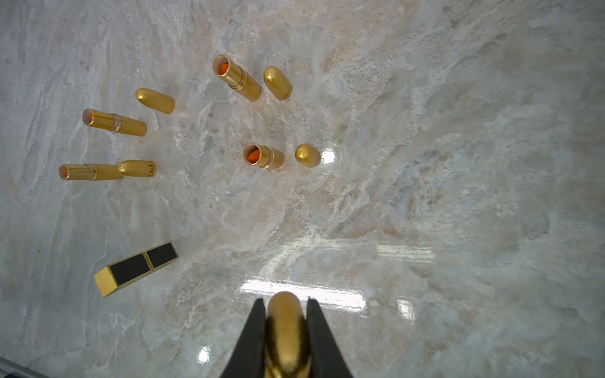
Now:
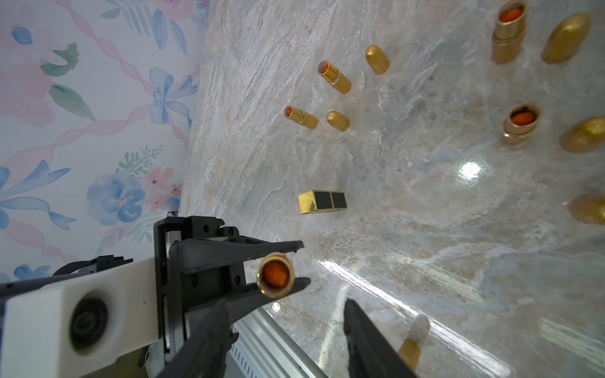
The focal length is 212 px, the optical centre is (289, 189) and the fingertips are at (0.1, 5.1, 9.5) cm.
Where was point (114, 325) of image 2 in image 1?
out of view
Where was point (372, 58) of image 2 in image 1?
[147, 101]
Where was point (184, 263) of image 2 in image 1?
out of view
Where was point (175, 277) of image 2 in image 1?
out of view
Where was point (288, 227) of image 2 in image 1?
[126, 298]
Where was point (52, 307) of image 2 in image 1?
out of view
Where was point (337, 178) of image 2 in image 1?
[160, 227]
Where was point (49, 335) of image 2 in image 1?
out of view
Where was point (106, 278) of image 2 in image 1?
out of view
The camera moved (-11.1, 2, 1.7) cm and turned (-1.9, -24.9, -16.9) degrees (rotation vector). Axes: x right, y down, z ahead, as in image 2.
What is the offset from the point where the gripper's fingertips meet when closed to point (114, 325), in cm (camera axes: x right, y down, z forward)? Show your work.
Same point in image 1: out of view, so can't triangulate
Depth by eye ~ 10.4 cm
Right of the camera ~ -8.6 cm
Down from the camera ~ 6.3 cm
Offset = (right, down, depth) - fingertips = (-8.6, 6.3, 10.4) - (0.1, 5.1, 9.5) = (-8.7, 1.2, 0.9) cm
Would closing now pinch that exact spot? no
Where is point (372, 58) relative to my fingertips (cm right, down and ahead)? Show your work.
Same point in image 1: (147, 101)
Lens distortion: small
Without the rotation = (147, 101) rotated by (1.9, 24.9, 16.9) degrees = (280, 85)
Shift in x = 280 - 372 = -92 px
Pixels from centre = 280 - 289 = -9 px
Depth = (focal length * move right - pixels from centre * move ahead) / shift = (212 * (-11.1) - (-9) * 1.7) / (-92) = (-2353.2 - (-15.3)) / (-92) = -2337.9 / (-92) = 25.4 cm
Right of the camera ~ 10.0 cm
Down from the camera ~ -14.8 cm
Offset = (right, down, depth) - fingertips = (10.0, -14.8, 25.4) - (0.1, 5.1, 9.5) = (9.9, -19.9, 15.9) cm
Would closing now pinch that exact spot? no
